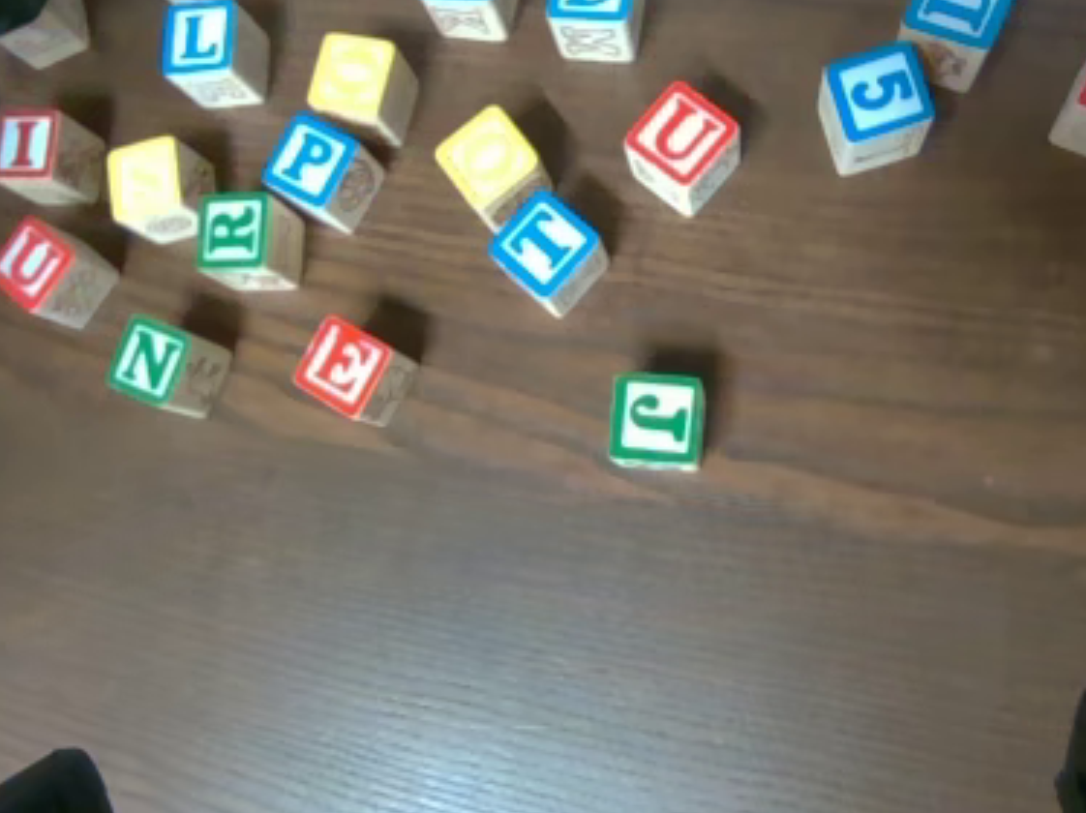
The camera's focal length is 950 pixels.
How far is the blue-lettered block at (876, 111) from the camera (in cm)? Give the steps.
Actual size ~ 3.8 cm
Edge pixels: (858, 55), (893, 160)
Apparent size = sqrt((893 - 858)**2 + (160 - 55)**2) = 111 px
Distance = focal length * actual size / apparent size = 950 * 3.8 / 111 = 32.5 cm
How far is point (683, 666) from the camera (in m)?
0.340
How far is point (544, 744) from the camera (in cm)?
34.7
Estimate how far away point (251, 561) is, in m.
0.377
